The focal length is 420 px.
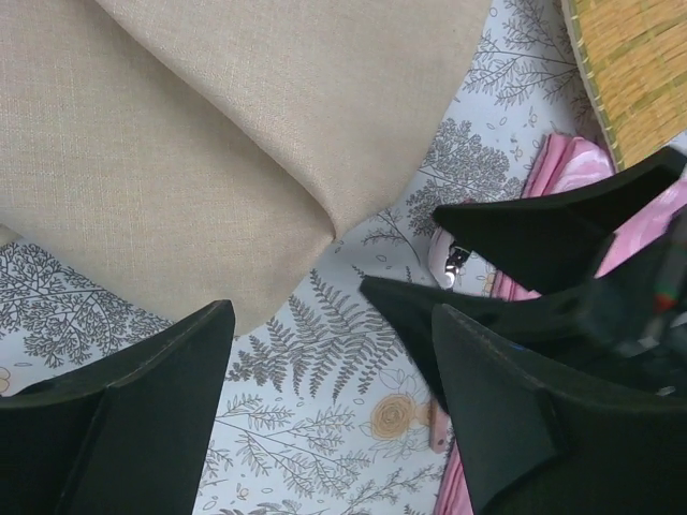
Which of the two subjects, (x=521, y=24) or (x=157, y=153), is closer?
(x=157, y=153)

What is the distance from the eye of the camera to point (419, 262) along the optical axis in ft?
1.00

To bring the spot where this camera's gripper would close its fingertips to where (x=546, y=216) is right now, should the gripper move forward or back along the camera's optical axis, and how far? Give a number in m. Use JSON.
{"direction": "forward", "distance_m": 0.062}

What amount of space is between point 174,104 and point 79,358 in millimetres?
149

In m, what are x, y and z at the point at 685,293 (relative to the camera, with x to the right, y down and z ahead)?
(0.111, 0.010, 0.131)

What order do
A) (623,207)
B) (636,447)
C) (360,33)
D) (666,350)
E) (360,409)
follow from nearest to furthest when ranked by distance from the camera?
(636,447)
(666,350)
(623,207)
(360,33)
(360,409)

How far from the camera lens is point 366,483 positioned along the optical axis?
0.33m

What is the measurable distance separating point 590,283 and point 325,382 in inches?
7.88

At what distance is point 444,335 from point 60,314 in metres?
0.20

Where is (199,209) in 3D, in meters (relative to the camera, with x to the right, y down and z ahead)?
(-0.071, -0.027, 0.220)

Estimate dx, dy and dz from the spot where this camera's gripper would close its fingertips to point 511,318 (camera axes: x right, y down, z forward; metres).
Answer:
(0.065, 0.003, 0.003)

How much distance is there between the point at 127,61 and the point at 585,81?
0.949 ft

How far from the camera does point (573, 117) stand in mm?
334

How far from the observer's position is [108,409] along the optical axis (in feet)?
0.23

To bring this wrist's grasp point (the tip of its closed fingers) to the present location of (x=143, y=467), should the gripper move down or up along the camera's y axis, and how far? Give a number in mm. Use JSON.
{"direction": "down", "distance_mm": 23}

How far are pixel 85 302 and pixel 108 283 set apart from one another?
26 mm

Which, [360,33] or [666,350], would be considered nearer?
[666,350]

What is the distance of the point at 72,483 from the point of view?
63mm

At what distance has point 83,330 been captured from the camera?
22.9 centimetres

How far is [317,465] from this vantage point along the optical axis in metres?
0.31

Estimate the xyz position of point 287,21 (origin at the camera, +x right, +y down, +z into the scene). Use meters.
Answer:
(-0.027, -0.133, 0.232)

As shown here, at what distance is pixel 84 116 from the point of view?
207 mm

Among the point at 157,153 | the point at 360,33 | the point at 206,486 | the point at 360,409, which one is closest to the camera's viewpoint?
the point at 157,153

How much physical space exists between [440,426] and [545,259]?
0.592ft

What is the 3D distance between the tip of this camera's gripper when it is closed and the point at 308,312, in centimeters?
13.3

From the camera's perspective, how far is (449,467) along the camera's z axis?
0.36 metres
